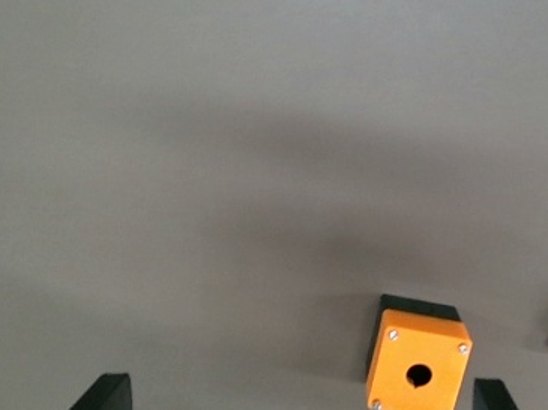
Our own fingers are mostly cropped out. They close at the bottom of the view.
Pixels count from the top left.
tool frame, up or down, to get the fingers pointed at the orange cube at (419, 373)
Down
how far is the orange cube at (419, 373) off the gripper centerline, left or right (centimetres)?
7.6 cm right
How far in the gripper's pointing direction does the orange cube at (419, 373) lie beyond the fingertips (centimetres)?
Roughly 31.2 cm
